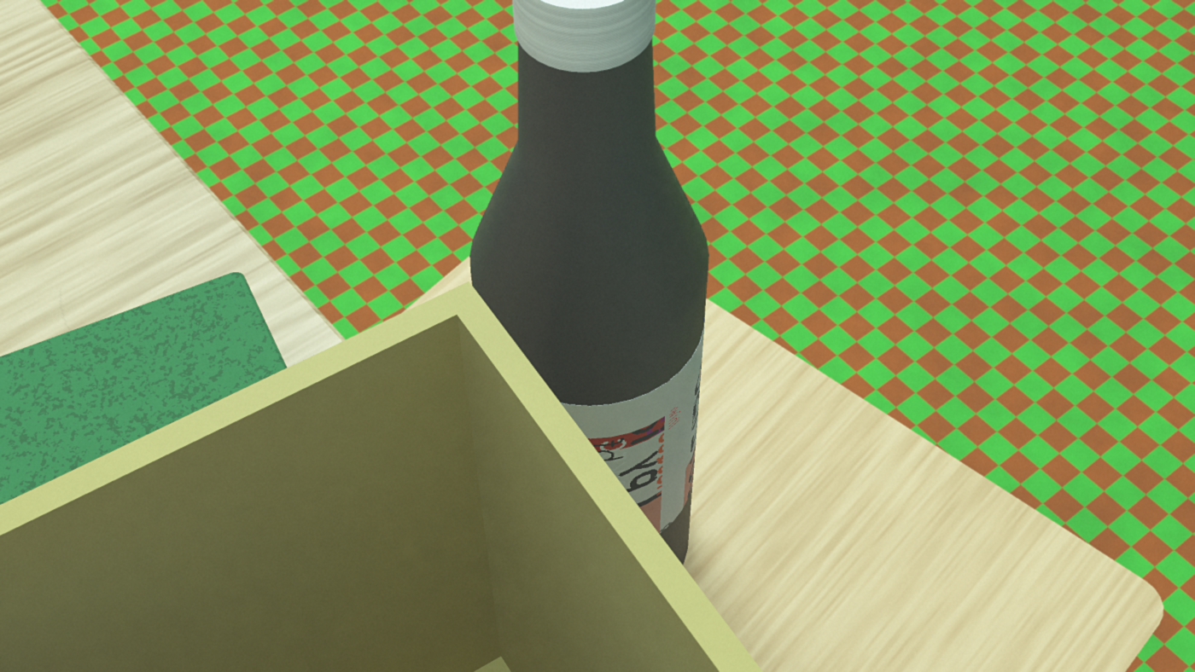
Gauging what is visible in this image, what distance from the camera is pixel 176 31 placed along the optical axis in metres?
1.718

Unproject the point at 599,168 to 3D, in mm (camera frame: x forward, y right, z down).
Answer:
(349, 0, -37)

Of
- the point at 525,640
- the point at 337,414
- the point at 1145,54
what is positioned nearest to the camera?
the point at 337,414

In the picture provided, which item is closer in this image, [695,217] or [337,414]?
[337,414]

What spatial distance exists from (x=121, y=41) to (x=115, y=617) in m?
1.467

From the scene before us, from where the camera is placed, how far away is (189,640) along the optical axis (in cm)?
37.6

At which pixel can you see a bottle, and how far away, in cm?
[601, 249], 36.3 cm

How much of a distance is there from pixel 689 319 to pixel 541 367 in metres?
0.038

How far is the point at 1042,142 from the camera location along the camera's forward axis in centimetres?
160.6

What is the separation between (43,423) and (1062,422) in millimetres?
1082

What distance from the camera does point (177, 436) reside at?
1.069 ft

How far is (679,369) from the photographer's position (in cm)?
40.2

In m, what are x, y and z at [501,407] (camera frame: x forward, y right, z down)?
(0.346, -0.021, 0.016)

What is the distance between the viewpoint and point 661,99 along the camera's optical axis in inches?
64.90

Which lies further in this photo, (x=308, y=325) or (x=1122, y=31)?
(x=1122, y=31)

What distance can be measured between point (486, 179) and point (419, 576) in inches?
46.78

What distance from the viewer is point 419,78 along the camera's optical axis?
1670mm

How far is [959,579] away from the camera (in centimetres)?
49.5
